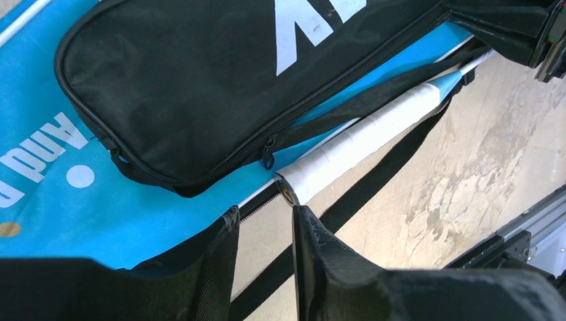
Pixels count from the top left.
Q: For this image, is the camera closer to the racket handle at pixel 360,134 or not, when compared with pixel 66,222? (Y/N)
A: N.
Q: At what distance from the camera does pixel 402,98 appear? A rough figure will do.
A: 23 cm.
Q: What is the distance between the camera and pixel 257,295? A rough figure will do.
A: 23 cm.
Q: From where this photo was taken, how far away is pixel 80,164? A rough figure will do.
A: 14 cm.
